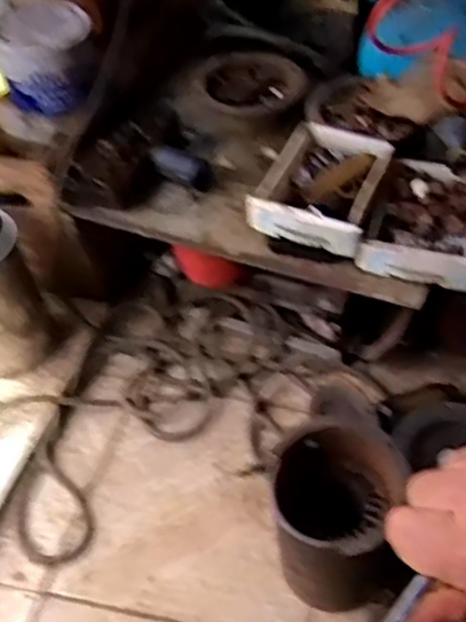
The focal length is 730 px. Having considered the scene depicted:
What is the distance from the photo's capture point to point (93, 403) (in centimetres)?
105.7

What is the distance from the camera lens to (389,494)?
0.759 m

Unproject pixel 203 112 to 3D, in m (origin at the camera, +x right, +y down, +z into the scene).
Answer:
(-0.040, -0.292, 1.102)

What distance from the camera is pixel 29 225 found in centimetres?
108.0

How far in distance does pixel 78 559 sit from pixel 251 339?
38.4cm

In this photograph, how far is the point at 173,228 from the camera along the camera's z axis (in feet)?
3.134

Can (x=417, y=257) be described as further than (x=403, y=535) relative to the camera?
Yes

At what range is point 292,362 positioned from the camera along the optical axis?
107.5 centimetres

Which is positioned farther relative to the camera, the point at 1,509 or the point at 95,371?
the point at 95,371

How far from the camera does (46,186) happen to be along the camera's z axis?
39.70 inches

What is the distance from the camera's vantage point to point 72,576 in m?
0.903

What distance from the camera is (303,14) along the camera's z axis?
1.471m

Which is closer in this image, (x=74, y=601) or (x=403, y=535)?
(x=403, y=535)

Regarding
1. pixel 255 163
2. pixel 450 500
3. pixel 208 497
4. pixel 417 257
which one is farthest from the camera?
pixel 255 163

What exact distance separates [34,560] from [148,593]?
0.150m

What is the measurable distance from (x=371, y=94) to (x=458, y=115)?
0.168 metres

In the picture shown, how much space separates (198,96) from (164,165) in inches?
6.74

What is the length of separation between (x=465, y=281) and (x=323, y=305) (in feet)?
0.699

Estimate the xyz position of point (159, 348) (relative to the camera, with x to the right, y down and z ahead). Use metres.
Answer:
(-0.105, 0.057, 1.105)

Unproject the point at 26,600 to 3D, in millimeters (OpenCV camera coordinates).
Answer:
(-238, 341, 886)

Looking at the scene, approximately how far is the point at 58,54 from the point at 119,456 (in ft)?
1.761

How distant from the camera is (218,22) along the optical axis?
1.186m

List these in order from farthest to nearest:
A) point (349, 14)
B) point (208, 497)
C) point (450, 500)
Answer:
1. point (349, 14)
2. point (208, 497)
3. point (450, 500)
